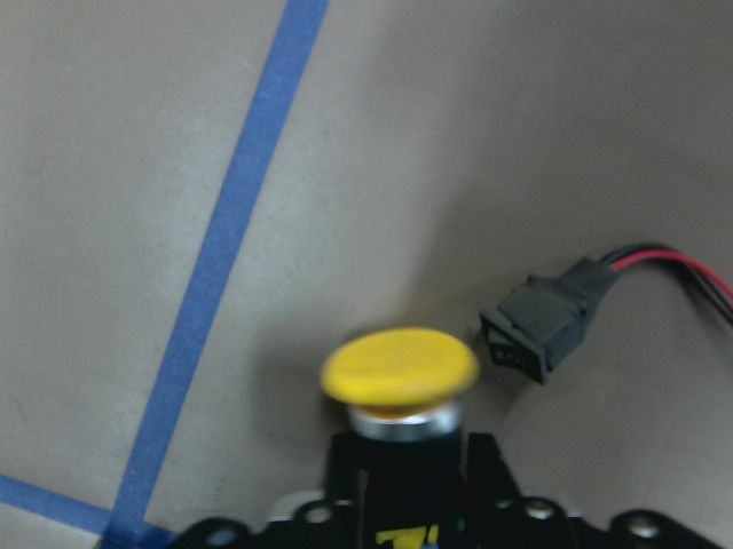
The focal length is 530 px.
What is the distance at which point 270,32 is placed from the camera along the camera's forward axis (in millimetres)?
138

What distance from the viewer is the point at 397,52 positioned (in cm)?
14.0

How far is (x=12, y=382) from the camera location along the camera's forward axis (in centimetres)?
15.7

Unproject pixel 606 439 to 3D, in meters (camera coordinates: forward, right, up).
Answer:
(0.168, 0.075, -0.052)

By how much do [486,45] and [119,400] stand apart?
146mm

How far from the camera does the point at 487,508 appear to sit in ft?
0.40

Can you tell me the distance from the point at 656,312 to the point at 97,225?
0.539 feet

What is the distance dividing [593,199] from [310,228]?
8.1cm

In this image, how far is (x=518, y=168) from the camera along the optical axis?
14.8cm

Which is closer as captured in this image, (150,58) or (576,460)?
(150,58)

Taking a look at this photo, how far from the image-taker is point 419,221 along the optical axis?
15.1 cm

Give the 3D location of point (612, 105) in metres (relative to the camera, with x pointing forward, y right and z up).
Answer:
(0.145, 0.066, 0.047)

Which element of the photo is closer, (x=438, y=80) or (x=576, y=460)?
(x=438, y=80)

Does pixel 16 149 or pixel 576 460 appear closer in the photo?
pixel 16 149

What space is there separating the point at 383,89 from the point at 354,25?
0.058 ft

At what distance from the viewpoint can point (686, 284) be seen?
0.516 ft

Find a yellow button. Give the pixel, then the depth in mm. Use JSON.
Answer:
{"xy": [400, 368], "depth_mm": 141}

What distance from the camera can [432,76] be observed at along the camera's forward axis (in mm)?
142
